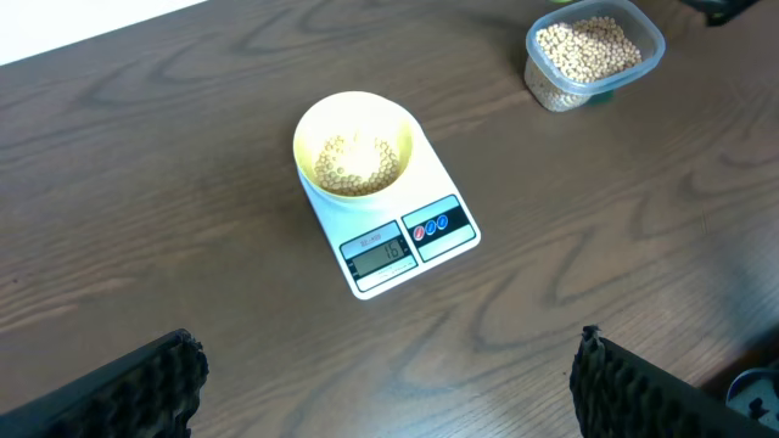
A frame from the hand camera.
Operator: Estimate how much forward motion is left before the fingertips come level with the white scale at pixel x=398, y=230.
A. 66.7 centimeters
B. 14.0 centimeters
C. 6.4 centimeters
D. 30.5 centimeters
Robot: D
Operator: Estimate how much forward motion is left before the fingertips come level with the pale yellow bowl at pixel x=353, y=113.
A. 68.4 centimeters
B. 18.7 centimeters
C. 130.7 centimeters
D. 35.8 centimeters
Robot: D
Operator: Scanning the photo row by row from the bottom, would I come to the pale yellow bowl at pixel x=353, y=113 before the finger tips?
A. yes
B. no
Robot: B
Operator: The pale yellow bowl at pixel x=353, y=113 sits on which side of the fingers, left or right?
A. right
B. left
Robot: B
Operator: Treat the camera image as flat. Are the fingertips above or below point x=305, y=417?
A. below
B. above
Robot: B
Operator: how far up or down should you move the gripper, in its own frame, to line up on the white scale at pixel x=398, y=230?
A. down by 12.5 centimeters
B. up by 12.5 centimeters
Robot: A
